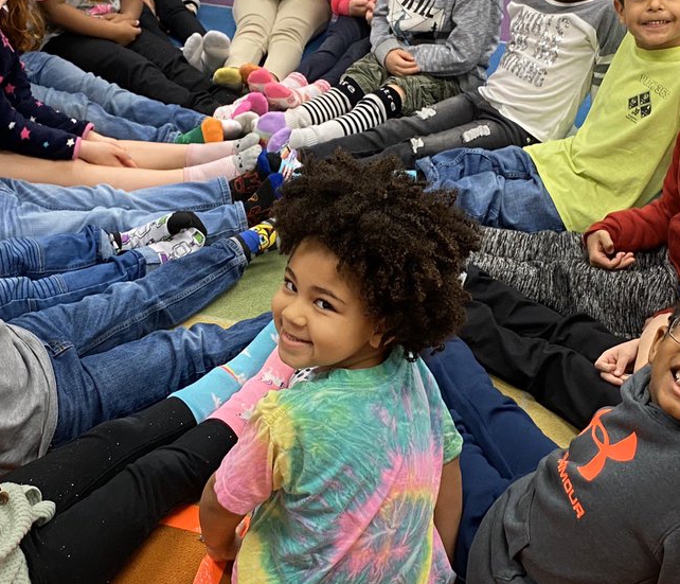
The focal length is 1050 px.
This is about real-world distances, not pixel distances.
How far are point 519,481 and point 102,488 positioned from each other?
712mm

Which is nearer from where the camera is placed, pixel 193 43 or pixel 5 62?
pixel 5 62

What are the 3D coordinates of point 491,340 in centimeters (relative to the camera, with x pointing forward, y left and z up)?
(236, -33, -11)

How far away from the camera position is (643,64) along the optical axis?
259cm

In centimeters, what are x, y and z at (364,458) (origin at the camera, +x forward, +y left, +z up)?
(141, -3, -22)

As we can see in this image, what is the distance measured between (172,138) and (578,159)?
3.85ft

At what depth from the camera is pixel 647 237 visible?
8.05 feet

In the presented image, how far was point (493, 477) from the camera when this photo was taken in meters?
1.86

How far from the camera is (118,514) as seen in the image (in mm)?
1787

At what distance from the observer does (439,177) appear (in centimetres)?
282

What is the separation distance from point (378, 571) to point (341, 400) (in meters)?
0.29

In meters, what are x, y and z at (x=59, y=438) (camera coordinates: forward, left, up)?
(2.04, 0.55, -0.29)

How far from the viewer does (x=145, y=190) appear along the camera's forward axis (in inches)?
111

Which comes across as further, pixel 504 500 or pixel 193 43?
pixel 193 43

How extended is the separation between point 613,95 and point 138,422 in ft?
4.79

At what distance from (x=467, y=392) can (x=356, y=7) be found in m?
1.95

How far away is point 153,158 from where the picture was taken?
2.96 meters

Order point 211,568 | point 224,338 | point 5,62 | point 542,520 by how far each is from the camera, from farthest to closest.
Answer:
point 5,62 → point 224,338 → point 211,568 → point 542,520

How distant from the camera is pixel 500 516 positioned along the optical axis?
170cm

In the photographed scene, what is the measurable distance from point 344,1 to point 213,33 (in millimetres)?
478

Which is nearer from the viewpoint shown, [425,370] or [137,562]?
[425,370]

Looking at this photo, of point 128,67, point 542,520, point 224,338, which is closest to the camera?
point 542,520

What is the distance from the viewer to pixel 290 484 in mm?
1439
